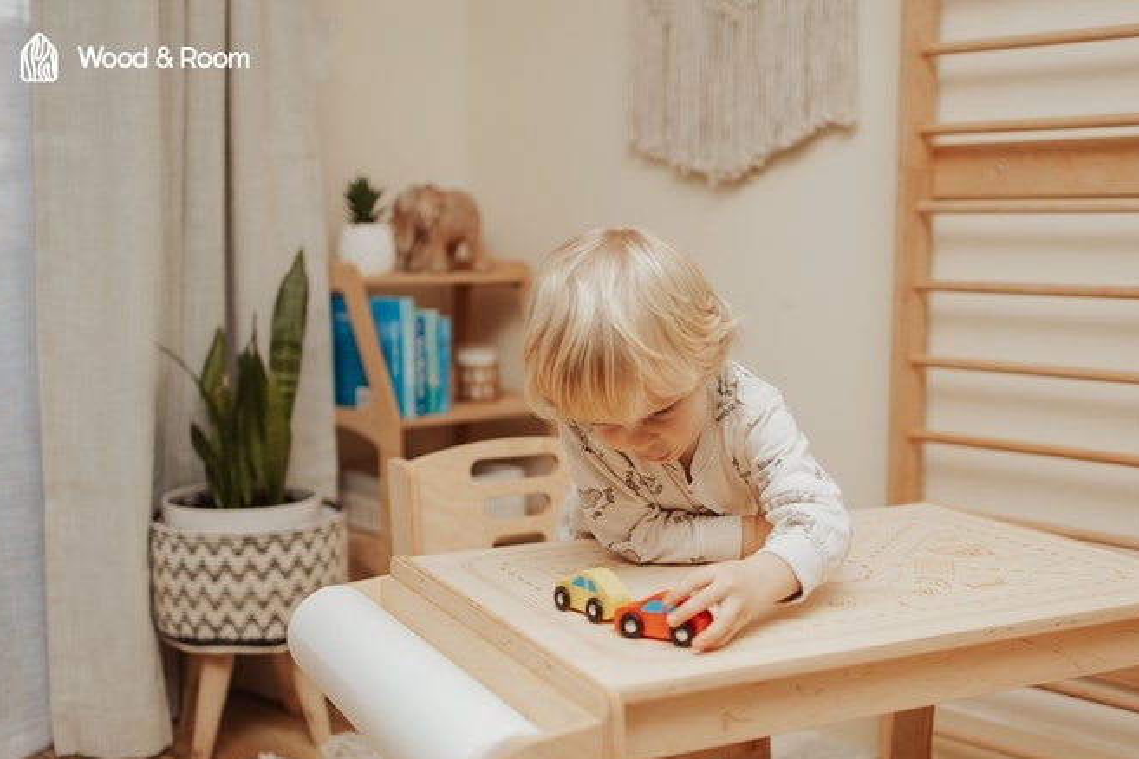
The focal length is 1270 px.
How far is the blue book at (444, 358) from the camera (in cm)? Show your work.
Endpoints: (445, 316), (444, 413)
Actual size ≈ 21.9 cm
Size in pixels = √((445 − 444)² + (413 − 316)²) = 97 px
Distance = focal length × actual size ÷ size in pixels = 1270 × 21.9 ÷ 97 = 286.7 cm
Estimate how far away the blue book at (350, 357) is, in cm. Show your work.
Endpoints: (343, 297), (348, 407)
Actual size ≈ 24.6 cm
Size in pixels = √((348 − 343)² + (407 − 297)²) = 110 px
Distance = focal length × actual size ÷ size in pixels = 1270 × 24.6 ÷ 110 = 284.0 cm
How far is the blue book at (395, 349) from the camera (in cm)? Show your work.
Endpoints: (384, 296), (415, 417)
Actual size ≈ 27.2 cm
Size in pixels = √((415 − 384)² + (417 − 296)²) = 125 px
Distance = focal length × actual size ÷ size in pixels = 1270 × 27.2 ÷ 125 = 276.4 cm
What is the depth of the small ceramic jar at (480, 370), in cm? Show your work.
Endpoints: (477, 345), (477, 402)
Actual size ≈ 13.5 cm
Size in pixels = 402 − 345 = 57 px
Distance = focal length × actual size ÷ size in pixels = 1270 × 13.5 ÷ 57 = 300.8 cm
